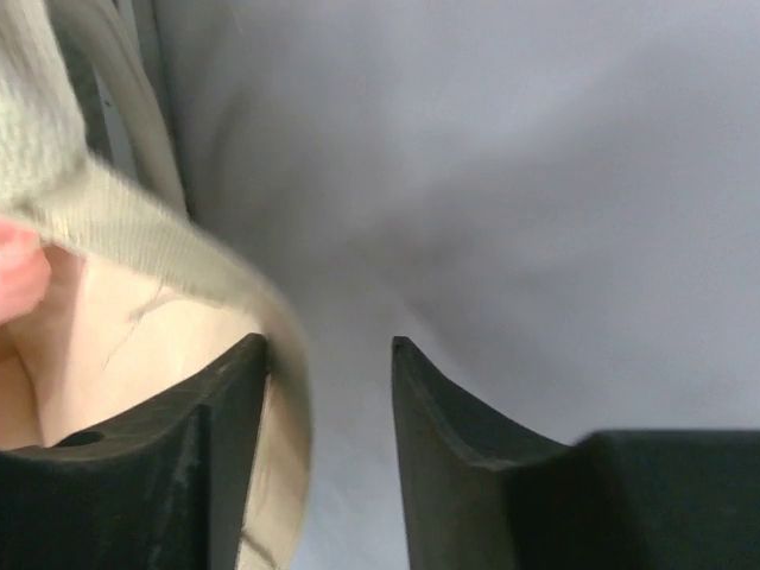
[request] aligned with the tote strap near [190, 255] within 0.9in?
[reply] No
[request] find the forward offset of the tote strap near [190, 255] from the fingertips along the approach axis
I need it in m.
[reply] ~0.011m
